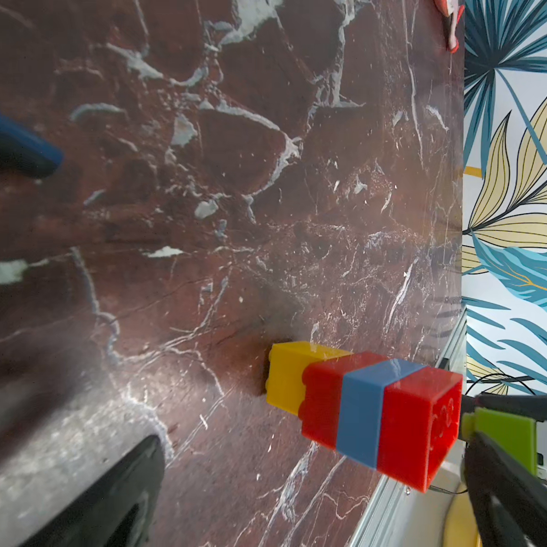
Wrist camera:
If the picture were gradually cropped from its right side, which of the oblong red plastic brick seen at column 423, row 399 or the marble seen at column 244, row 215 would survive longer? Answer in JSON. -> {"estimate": "the marble"}
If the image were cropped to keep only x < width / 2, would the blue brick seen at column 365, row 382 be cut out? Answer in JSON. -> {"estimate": "yes"}
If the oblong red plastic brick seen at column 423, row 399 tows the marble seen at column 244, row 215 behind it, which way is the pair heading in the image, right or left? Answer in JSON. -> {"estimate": "right"}
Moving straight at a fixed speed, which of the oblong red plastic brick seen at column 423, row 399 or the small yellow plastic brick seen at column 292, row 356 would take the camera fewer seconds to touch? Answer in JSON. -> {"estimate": "the oblong red plastic brick"}
